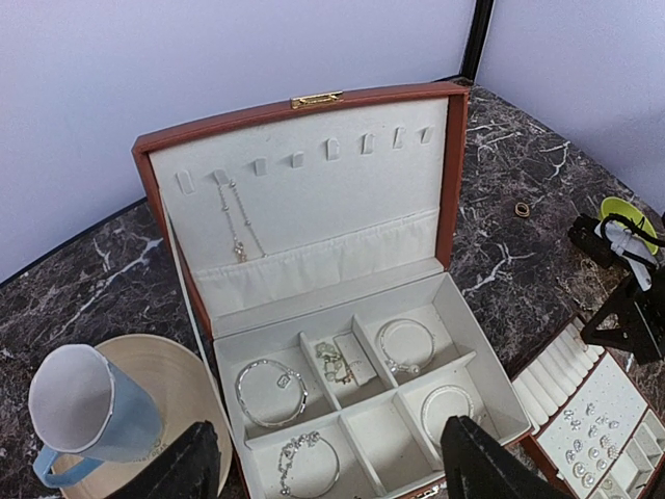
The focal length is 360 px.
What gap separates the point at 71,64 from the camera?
30.4 centimetres

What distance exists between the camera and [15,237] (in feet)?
1.245

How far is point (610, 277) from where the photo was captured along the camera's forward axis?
390 mm

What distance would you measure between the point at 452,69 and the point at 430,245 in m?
0.645

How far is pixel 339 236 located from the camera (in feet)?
0.949

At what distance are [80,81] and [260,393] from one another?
1.336ft

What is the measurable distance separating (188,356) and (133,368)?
0.069 m

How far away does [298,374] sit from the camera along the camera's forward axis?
31.4 cm

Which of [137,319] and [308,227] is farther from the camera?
[137,319]

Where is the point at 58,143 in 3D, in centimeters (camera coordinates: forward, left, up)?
(35.4, 33.7, 13.6)

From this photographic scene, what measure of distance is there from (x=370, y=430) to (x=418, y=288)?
0.140 m

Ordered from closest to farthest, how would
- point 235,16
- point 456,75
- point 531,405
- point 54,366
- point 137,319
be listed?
point 54,366, point 531,405, point 137,319, point 235,16, point 456,75

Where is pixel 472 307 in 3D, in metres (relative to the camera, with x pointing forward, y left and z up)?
(0.370, -0.165, -0.062)

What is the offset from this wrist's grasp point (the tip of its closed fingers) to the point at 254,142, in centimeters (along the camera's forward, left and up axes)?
(12.9, 4.8, 12.4)

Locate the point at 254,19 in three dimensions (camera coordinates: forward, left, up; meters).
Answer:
(0.413, 0.095, 0.318)

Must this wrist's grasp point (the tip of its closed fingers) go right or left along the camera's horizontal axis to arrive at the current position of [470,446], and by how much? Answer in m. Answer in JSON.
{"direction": "right", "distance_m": 0.033}

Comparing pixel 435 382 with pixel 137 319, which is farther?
pixel 137 319

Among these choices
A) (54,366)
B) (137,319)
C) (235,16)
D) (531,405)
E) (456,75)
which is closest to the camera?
(54,366)

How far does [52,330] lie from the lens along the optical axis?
0.342 meters

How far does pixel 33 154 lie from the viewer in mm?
337

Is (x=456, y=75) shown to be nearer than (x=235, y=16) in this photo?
No

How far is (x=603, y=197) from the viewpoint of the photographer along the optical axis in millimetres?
491

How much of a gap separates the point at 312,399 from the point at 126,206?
0.393m

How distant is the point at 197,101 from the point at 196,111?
0.016 m

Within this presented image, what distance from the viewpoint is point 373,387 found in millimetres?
313

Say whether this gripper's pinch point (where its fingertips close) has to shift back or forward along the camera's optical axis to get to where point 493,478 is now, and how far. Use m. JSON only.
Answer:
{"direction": "back", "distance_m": 0.033}

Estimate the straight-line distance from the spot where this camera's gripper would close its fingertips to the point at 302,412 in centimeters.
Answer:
22.7
